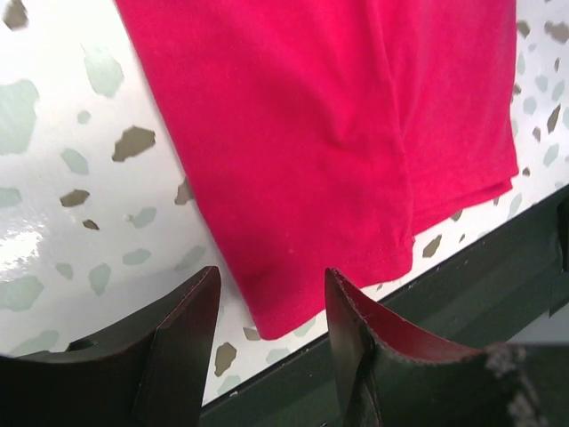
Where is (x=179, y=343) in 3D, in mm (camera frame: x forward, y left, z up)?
(90, 29, -33)

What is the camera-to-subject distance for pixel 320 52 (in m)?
0.161

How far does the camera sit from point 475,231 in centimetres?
25.3

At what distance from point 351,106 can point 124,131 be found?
0.104 metres

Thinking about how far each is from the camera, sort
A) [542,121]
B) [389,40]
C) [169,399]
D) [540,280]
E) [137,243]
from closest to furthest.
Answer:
[169,399]
[137,243]
[389,40]
[542,121]
[540,280]

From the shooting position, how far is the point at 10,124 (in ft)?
0.400

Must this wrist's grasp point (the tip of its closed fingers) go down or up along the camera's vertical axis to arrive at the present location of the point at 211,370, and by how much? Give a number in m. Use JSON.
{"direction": "down", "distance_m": 0.059}

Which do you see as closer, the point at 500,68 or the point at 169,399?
the point at 169,399

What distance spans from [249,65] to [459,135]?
136 millimetres

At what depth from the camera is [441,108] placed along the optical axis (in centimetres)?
19.8

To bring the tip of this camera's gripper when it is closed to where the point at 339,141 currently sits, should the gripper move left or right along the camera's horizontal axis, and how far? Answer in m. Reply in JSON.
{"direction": "right", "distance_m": 0.033}

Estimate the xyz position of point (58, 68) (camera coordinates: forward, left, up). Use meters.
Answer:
(0.123, 0.084, 0.053)

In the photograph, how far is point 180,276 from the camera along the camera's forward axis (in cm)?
16.4

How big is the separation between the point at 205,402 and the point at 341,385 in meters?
0.117

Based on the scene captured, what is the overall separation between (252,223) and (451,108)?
135mm

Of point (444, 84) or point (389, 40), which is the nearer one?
point (389, 40)

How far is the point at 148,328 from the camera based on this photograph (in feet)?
0.269

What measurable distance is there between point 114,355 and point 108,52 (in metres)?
0.116

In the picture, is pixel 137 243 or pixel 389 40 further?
pixel 389 40

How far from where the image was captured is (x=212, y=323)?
13.2 cm

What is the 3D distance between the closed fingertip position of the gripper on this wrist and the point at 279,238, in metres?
0.030

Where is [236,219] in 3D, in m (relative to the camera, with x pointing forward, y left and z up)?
(0.165, 0.025, -0.001)

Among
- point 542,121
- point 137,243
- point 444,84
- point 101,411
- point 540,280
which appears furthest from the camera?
point 540,280

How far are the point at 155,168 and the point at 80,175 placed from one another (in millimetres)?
28

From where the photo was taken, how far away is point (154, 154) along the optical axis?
0.145 m

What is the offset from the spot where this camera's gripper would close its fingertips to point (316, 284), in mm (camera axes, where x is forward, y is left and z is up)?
(41, -23, -13)

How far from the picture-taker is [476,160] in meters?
0.220
